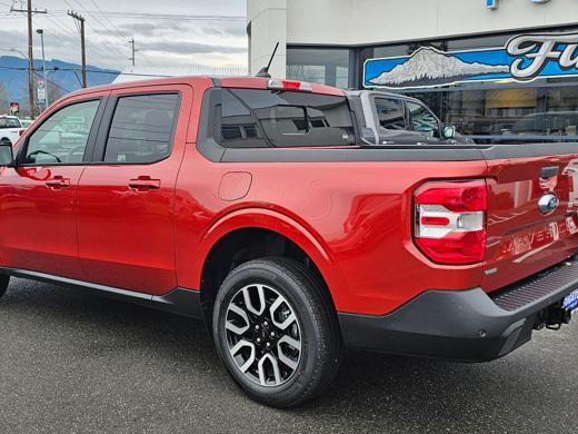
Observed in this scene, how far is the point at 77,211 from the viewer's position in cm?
415

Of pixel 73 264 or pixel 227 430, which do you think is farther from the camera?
pixel 73 264

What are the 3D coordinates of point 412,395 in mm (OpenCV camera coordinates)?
(719, 1037, 3488)

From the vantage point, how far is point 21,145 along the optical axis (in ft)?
15.5

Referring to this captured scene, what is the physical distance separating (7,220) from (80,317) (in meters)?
0.97

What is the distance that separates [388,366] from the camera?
154 inches

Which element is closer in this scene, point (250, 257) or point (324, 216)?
point (324, 216)

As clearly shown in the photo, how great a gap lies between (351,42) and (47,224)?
43.8 ft

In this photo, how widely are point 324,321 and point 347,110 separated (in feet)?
7.19

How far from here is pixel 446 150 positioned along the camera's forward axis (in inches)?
106

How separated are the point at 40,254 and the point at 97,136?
3.44ft

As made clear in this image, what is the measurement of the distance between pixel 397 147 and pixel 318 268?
0.82 metres

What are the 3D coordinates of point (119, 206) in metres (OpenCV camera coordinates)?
(-1.10, -0.07, 3.87)

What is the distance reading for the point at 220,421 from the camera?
10.3 ft

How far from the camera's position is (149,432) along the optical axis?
9.80 feet

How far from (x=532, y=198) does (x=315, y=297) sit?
1.20 m

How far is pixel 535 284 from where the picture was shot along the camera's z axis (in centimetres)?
317

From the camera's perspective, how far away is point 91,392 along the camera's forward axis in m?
3.44

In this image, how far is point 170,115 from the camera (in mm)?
3814

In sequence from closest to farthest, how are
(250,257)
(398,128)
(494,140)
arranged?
(250,257)
(398,128)
(494,140)

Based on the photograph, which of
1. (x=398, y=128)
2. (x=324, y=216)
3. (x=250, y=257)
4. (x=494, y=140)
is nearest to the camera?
(x=324, y=216)

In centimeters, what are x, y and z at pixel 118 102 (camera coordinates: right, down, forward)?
(-118, -79, 414)

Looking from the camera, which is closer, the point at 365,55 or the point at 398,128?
the point at 398,128
